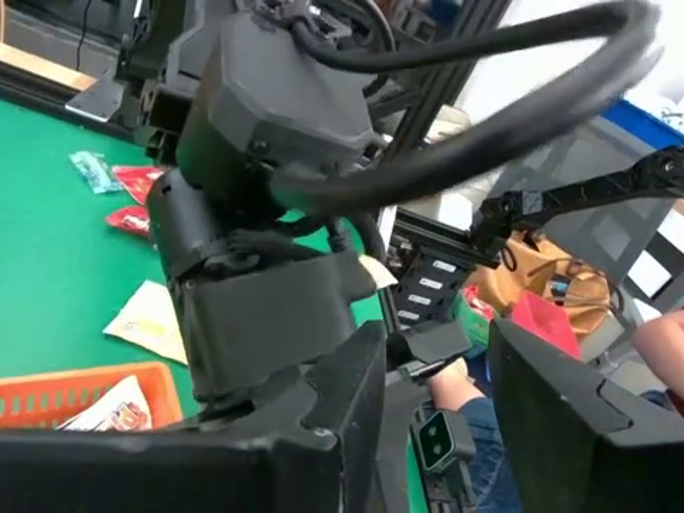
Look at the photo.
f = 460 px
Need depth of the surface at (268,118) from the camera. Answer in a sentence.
From the viewpoint of this photo, the surface at (268,118) is 155 millimeters away.

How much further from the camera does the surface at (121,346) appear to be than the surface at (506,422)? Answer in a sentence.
The depth gap between the surface at (506,422) and the farther surface at (121,346) is 313 millimeters.

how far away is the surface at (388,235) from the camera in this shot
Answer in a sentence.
The surface at (388,235) is at a depth of 711 millimeters.

